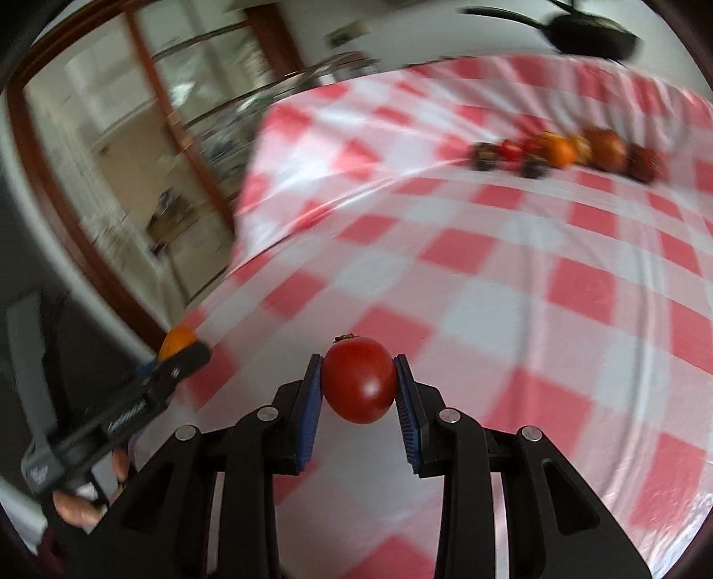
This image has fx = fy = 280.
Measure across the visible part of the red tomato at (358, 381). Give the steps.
Real size ≈ 3.6 cm
Endpoints: (358, 336), (358, 423)
Apparent size = 423 - 336 = 87 px
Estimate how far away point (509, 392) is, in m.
0.13
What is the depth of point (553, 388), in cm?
11.8
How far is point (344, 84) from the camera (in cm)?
35.0
